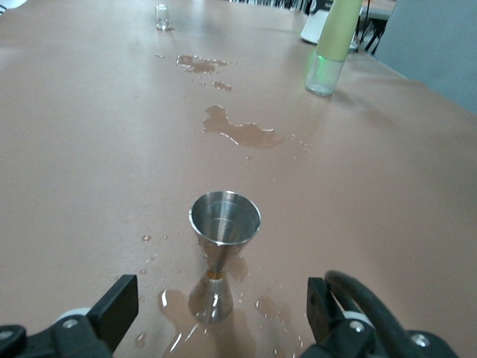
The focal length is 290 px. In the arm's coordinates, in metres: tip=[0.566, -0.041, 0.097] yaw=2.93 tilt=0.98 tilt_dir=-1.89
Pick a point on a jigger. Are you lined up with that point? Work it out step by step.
Jigger: at (223, 246)
Going straight down, the gripper lands: below the picture
Gap right in the picture ≈ 0.000 m
Gap up in the picture ≈ 0.025 m
Picture right, in the arm's axes = (cos(yaw), sin(yaw)) = (cos(2.93), sin(2.93)) = (-0.978, 0.210)
Picture up, in the arm's axes = (-sin(yaw), cos(yaw)) = (-0.210, -0.978)
Move = gap right × picture right + gap up × picture up = 0.000 × (-0.978, 0.210) + 0.025 × (-0.210, -0.978) = (-0.005, -0.024) m
New position = tip + move = (0.566, -0.041) + (-0.005, -0.024) = (0.561, -0.065) m
Distance to move = √((-0.005)² + (-0.024)²) = 0.025 m
Lined up (within 0.02 m)? 0.025 ≥ 0.02, so no
